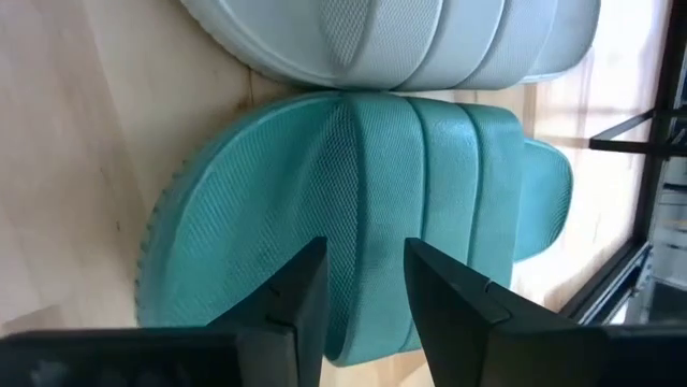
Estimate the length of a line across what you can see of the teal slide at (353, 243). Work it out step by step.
True span ≈ 9.0 cm
Opposite edges: (339, 365), (371, 94)
Apparent span = √((371 − 339)² + (365 − 94)²) = 273 px
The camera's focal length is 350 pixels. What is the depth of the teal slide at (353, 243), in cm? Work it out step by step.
Distance = focal length × true span ÷ apparent span = 350 × 9.0 ÷ 273 = 11.5 cm
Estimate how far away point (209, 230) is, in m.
0.106
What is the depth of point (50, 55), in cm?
9.4
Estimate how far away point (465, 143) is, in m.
0.124
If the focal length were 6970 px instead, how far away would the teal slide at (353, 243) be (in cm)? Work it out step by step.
Distance = focal length × true span ÷ apparent span = 6970 × 9.0 ÷ 273 = 229.8 cm
